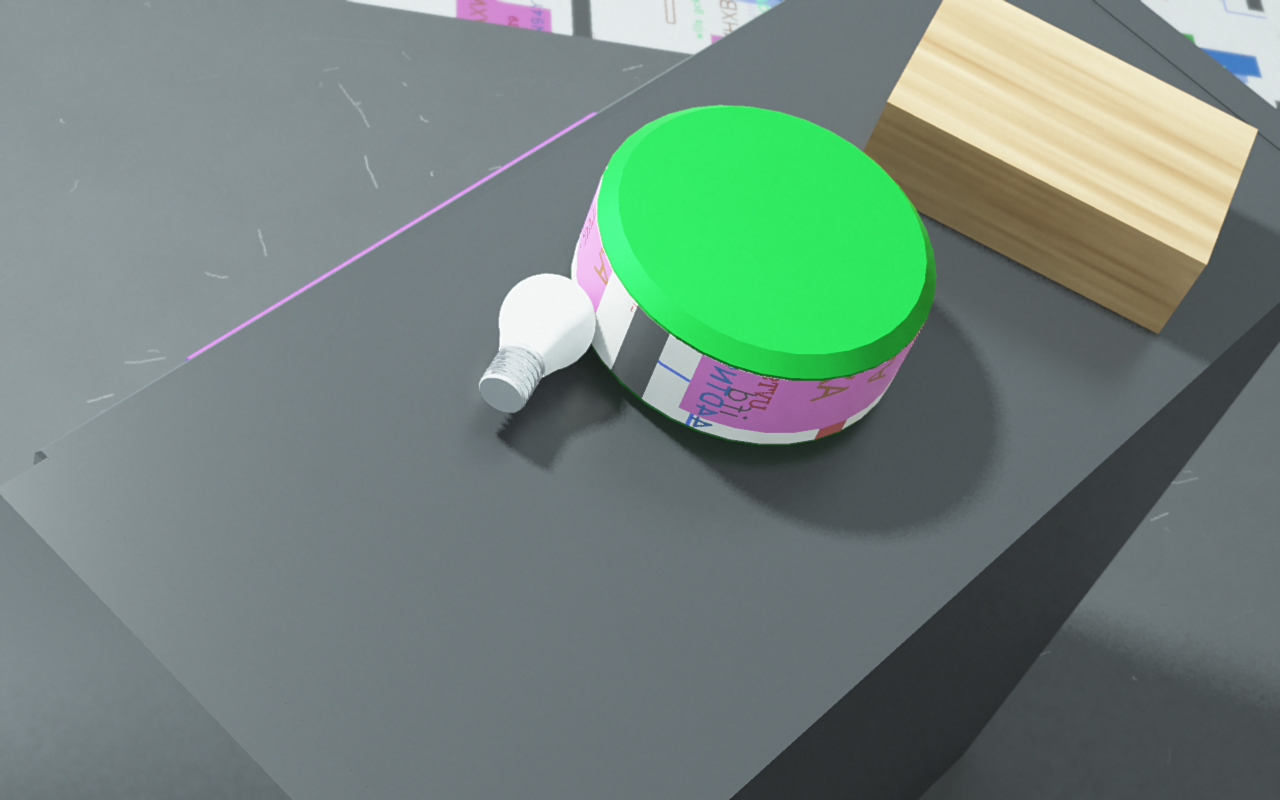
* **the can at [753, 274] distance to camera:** 55 cm
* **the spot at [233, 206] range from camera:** 100 cm
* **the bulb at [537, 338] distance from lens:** 54 cm
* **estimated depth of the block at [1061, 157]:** 61 cm
